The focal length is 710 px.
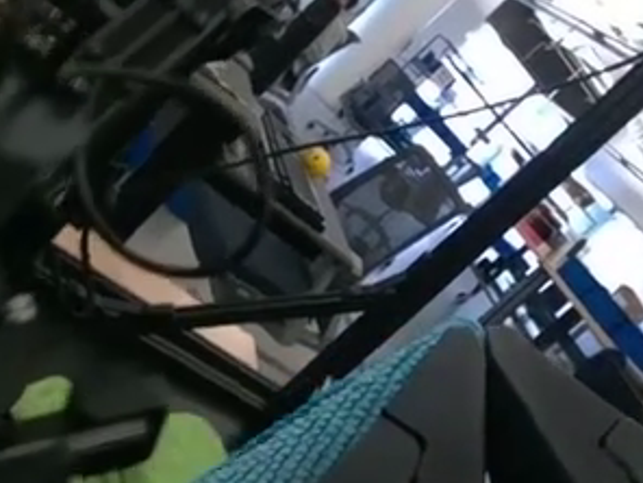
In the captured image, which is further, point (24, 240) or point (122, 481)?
point (122, 481)

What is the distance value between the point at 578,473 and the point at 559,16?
517.1 centimetres

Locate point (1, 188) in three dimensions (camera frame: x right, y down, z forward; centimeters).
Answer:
(-11.9, -2.0, 28.3)

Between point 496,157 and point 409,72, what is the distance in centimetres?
90.4

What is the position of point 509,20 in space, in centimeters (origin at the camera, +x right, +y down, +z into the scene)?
(132.3, -154.7, 479.5)

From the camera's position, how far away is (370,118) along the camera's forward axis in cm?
503.3

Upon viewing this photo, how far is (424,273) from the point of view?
32.84 inches

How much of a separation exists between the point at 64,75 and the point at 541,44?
16.247ft

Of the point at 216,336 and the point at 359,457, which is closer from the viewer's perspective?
the point at 359,457

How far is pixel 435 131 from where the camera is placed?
4667 mm

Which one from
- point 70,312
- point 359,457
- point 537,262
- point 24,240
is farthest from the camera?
point 537,262

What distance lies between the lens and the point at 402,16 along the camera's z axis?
4900 millimetres

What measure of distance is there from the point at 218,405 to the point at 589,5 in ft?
15.001

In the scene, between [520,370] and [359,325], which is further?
[359,325]

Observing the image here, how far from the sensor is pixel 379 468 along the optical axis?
0.208ft

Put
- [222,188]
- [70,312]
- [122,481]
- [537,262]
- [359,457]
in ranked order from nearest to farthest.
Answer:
[359,457]
[122,481]
[70,312]
[222,188]
[537,262]

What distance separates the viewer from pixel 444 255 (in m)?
0.826

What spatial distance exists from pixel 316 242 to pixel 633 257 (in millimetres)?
4081

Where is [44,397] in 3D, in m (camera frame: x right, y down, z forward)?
(-0.218, 0.124, 0.595)

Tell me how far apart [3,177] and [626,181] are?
536.4 centimetres

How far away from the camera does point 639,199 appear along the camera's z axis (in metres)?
5.042

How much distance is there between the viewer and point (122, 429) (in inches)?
12.56

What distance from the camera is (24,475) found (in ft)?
0.886
